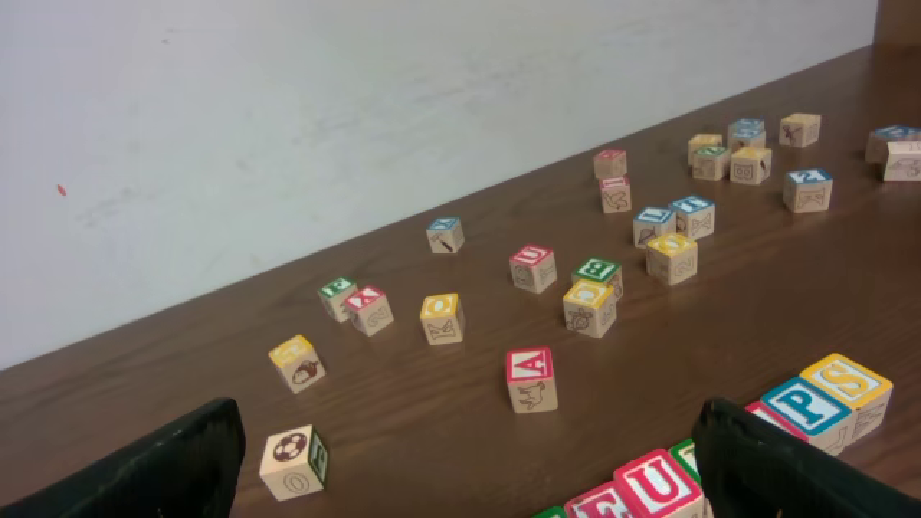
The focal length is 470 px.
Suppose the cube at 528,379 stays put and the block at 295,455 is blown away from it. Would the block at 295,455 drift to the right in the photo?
no
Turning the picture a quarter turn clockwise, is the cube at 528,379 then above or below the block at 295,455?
below
